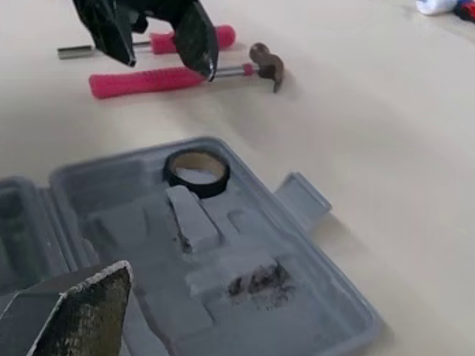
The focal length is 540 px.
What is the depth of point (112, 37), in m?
0.30
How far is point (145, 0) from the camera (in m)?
0.33
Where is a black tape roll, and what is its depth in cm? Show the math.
Location: (186, 167)
Endpoints: (168, 159), (227, 183)
Apparent size = sqrt((227 - 168)^2 + (183 - 159)^2) = 64 px
Real size: about 4.4 cm
Depth = focal length * real size / apparent size = 540 * 4.4 / 64 = 37.1 cm
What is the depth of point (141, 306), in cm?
26.9
